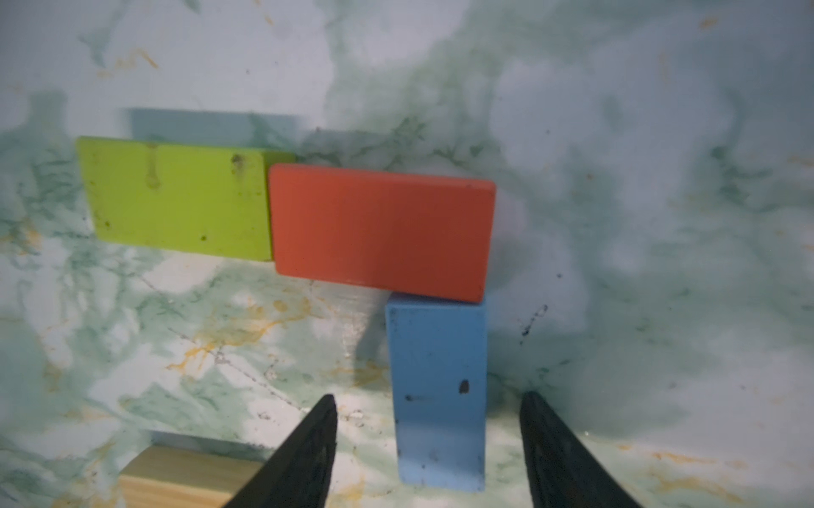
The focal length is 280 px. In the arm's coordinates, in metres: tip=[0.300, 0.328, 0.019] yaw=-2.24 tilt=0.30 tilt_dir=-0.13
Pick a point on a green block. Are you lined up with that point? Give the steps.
Green block: pixel (171, 196)
Going straight down, the gripper lands at: (424, 410)
Error right in the image: about -0.074 m
Error up in the image: about 0.066 m
Image right, in the arm's axes = (cos(yaw), sin(yaw)) = (cos(-2.24), sin(-2.24)) = (-0.620, -0.784)
Image up, in the arm's axes = (-sin(yaw), cos(yaw)) = (0.784, -0.620)
Move = error right * image right + error up * image up = -0.074 * (-0.620, -0.784) + 0.066 * (0.784, -0.620) = (0.098, 0.017) m
New position = tip + move = (0.300, 0.328) + (0.098, 0.017) = (0.398, 0.345) m
Length of the move = sqrt(0.098^2 + 0.017^2) = 0.099 m
Lined up (within 0.02 m)? 0.099 >= 0.02, so no
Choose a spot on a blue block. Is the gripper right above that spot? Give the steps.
Blue block: pixel (436, 330)
Going straight down, the gripper lands at: (424, 410)
Error right in the image: about 0.004 m
Error up in the image: about 0.032 m
Image right, in the arm's axes = (cos(yaw), sin(yaw)) = (cos(-2.24), sin(-2.24)) = (-0.620, -0.784)
Image up, in the arm's axes = (-sin(yaw), cos(yaw)) = (0.784, -0.620)
Move = error right * image right + error up * image up = 0.004 * (-0.620, -0.784) + 0.032 * (0.784, -0.620) = (0.023, -0.023) m
New position = tip + move = (0.300, 0.328) + (0.023, -0.023) = (0.323, 0.305) m
Length of the move = sqrt(0.023^2 + (-0.023)^2) = 0.033 m
Lined up (within 0.02 m)? 0.033 >= 0.02, so no
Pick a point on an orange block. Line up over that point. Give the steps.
Orange block: pixel (394, 231)
Going straight down, the gripper lands at: (424, 410)
Error right in the image: about -0.007 m
Error up in the image: about 0.058 m
Image right, in the arm's axes = (cos(yaw), sin(yaw)) = (cos(-2.24), sin(-2.24)) = (-0.620, -0.784)
Image up, in the arm's axes = (-sin(yaw), cos(yaw)) = (0.784, -0.620)
Move = error right * image right + error up * image up = -0.007 * (-0.620, -0.784) + 0.058 * (0.784, -0.620) = (0.050, -0.030) m
New position = tip + move = (0.300, 0.328) + (0.050, -0.030) = (0.350, 0.298) m
Length of the move = sqrt(0.050^2 + (-0.030)^2) = 0.058 m
Lined up already (within 0.02 m)? 0.058 >= 0.02, so no
